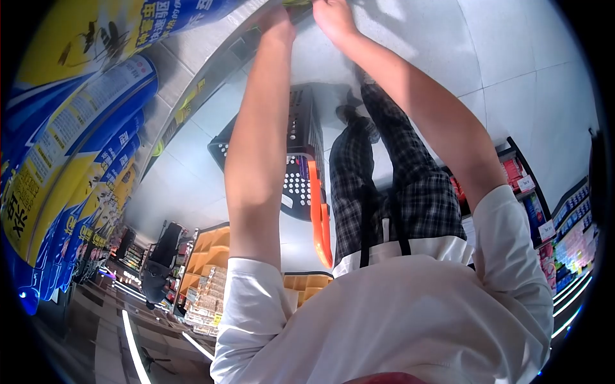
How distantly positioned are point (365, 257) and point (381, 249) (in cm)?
4.5

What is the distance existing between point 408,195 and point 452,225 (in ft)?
0.474

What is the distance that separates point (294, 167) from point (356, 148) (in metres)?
0.381

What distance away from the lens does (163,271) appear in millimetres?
2339

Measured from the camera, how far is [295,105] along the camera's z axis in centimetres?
77.6

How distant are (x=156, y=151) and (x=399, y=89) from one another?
0.653 m

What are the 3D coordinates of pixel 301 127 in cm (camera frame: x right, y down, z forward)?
(0.0, -17.7, 64.7)

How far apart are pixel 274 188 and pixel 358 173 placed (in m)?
0.411

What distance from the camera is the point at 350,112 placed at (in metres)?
1.038

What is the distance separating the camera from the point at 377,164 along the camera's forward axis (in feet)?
4.266

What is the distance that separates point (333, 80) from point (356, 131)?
1.052 ft

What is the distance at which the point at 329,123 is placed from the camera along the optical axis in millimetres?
1175

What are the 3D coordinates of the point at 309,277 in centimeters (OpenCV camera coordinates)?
(2.8, 38.2, 71.5)

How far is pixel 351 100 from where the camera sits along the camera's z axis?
1013 millimetres

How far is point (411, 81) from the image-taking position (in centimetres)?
19.8

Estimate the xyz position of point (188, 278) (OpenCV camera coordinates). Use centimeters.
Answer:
(-173.2, 149.3, 238.4)

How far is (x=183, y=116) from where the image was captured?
598 millimetres

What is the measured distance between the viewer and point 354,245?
1.707 ft
